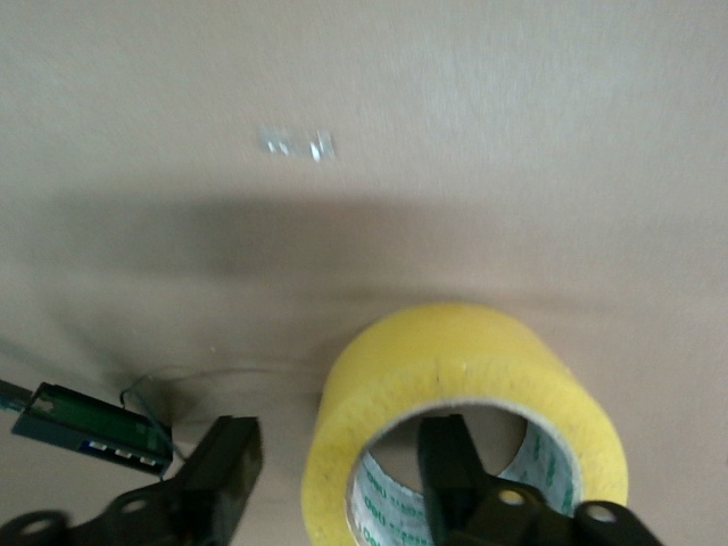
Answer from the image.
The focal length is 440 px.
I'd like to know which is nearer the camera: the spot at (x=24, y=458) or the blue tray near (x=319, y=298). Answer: I can't see the blue tray here.
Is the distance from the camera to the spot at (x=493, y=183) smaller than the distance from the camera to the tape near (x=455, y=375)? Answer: no
